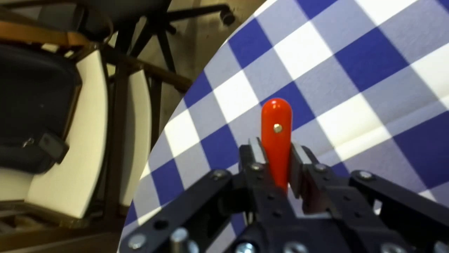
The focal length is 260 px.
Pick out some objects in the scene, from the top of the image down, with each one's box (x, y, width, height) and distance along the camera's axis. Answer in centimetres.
- blue checkered tablecloth: [123, 0, 326, 236]; 22.1 cm
- black office chair: [38, 0, 197, 72]; 80.2 cm
- wooden chair: [0, 43, 192, 209]; 76.6 cm
- black bag: [0, 44, 82, 130]; 67.9 cm

